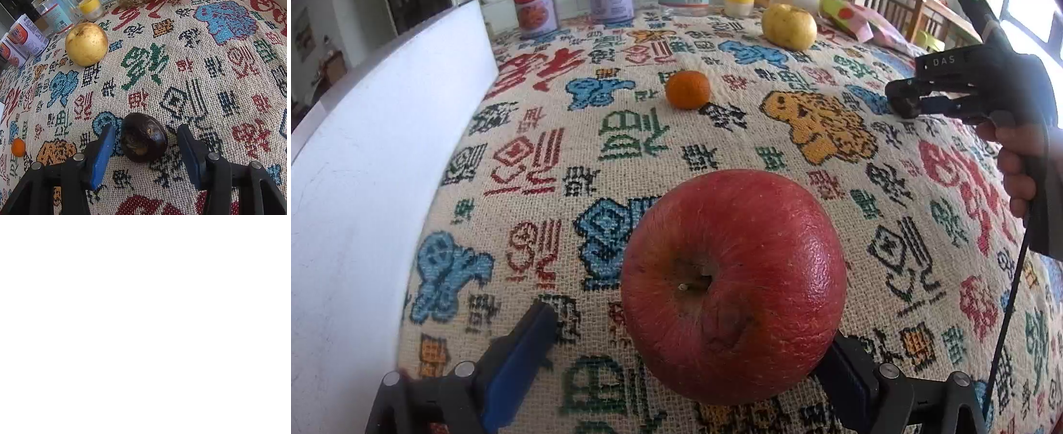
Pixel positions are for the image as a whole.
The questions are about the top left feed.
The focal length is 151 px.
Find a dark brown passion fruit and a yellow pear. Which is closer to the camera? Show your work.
Dark brown passion fruit: pixel (143, 137), depth ≈ 10.4 cm
Yellow pear: pixel (86, 44), depth ≈ 17.5 cm
Depths: 10.4 < 17.5
Answer: dark brown passion fruit
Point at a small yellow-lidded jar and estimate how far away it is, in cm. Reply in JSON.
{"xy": [91, 8], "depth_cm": 26.4}
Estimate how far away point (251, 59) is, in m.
0.127
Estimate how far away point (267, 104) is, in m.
0.102
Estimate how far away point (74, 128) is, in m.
0.160
